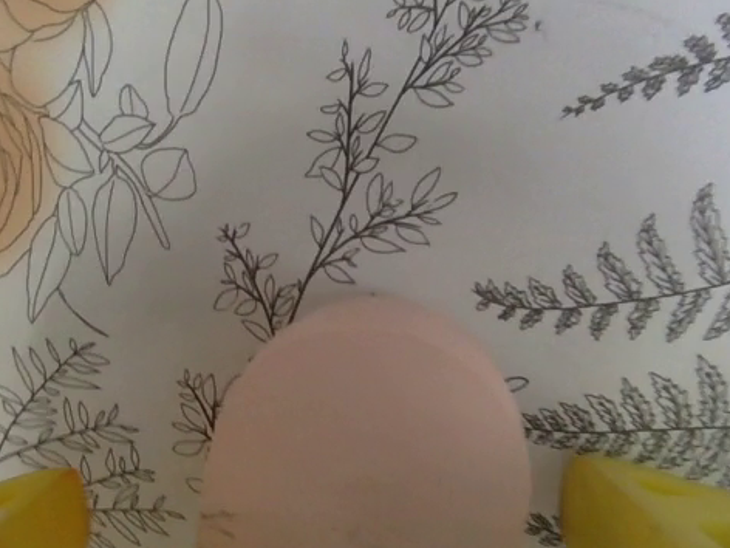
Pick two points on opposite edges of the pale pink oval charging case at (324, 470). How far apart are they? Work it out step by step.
Real size: about 3.7 cm
Edges: (206, 470), (528, 470)
Size in the image = 528 - 206 = 322 px
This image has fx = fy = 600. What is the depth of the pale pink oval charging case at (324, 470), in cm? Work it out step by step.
Depth = focal length * real size / size in the image = 600 * 3.7 / 322 = 6.9 cm
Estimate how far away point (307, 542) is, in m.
0.065
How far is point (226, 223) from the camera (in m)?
0.096
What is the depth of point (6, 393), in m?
0.111
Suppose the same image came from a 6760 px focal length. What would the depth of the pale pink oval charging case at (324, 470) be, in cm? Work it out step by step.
Depth = focal length * real size / size in the image = 6760 * 3.7 / 322 = 77.7 cm
